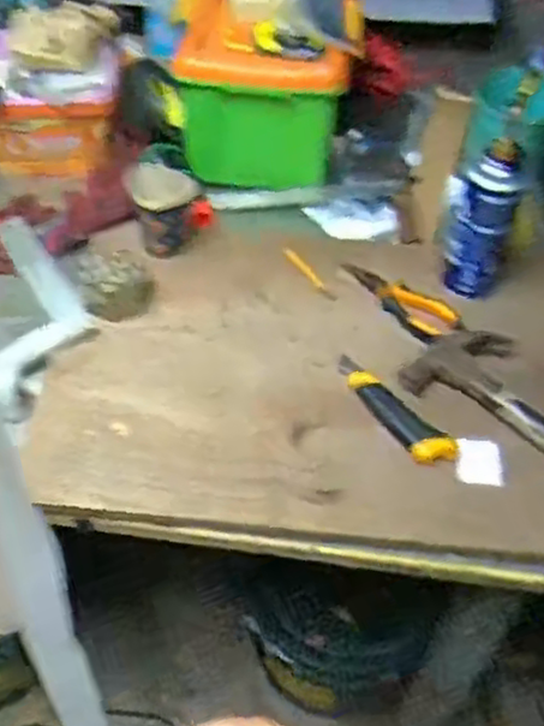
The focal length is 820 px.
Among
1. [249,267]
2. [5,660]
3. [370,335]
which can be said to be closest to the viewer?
[370,335]

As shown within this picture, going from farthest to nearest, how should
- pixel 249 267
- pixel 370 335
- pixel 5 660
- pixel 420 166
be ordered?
pixel 5 660 > pixel 420 166 > pixel 249 267 > pixel 370 335

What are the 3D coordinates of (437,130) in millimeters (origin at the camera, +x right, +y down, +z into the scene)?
(223, -314, 1112)

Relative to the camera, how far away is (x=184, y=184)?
0.962 m

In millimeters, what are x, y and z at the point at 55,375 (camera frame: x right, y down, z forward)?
(-237, 14, 885)

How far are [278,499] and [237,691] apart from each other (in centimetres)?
71.6

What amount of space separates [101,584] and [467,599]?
0.629 meters

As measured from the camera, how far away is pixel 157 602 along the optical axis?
140.4 cm

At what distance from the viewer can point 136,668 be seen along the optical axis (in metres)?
1.395

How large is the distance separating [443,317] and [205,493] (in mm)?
332

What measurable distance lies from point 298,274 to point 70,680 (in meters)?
0.797

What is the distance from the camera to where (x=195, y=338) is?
0.939 metres

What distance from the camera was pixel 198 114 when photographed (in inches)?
40.05

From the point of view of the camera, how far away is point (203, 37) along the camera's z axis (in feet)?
3.311

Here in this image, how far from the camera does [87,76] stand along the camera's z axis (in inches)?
41.78

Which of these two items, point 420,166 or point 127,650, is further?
point 127,650

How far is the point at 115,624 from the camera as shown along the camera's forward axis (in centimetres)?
140.3

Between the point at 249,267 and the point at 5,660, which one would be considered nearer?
the point at 249,267

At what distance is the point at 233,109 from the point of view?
1.005 m

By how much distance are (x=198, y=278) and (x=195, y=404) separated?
0.593 feet

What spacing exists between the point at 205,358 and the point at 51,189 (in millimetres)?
370

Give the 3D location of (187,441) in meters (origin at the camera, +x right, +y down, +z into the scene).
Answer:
(-0.087, 0.081, 0.837)

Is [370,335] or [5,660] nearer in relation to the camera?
[370,335]
